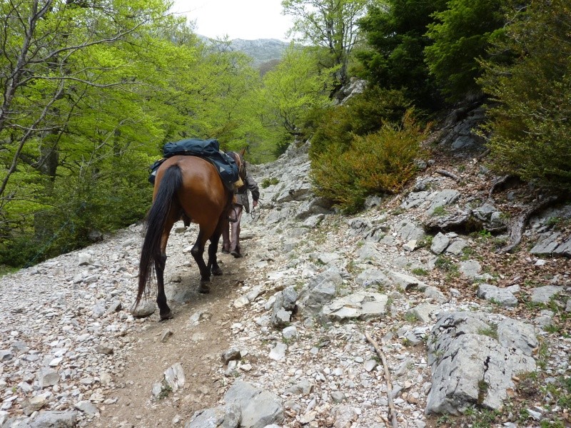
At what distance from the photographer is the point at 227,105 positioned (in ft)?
70.7

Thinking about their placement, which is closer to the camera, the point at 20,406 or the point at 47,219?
the point at 20,406

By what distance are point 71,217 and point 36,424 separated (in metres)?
6.71

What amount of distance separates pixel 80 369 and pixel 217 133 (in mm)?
15528

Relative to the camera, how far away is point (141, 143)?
11312mm

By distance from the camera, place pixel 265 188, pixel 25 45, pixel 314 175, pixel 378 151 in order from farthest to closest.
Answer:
pixel 265 188 → pixel 314 175 → pixel 378 151 → pixel 25 45

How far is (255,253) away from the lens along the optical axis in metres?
6.90

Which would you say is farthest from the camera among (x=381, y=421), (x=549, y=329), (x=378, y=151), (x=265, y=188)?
(x=265, y=188)

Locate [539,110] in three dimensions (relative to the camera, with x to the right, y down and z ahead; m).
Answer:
(3.51, -1.43, 4.23)

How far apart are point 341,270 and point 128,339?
301 centimetres

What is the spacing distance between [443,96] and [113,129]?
10.4 meters

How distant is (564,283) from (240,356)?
138 inches

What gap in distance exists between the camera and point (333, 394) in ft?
8.52

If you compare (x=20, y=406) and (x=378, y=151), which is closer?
(x=20, y=406)

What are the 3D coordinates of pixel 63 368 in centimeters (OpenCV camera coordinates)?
(-235, 164, 326)

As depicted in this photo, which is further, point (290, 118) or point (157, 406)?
point (290, 118)

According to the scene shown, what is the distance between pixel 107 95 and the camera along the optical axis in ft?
30.1

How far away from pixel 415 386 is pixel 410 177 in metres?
5.39

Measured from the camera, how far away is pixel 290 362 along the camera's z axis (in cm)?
314

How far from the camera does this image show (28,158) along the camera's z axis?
1020 centimetres

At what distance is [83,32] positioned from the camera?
7410mm

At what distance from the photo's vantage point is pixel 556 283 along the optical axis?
3.28 meters

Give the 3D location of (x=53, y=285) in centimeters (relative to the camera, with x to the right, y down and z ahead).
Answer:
(-388, 120, 514)
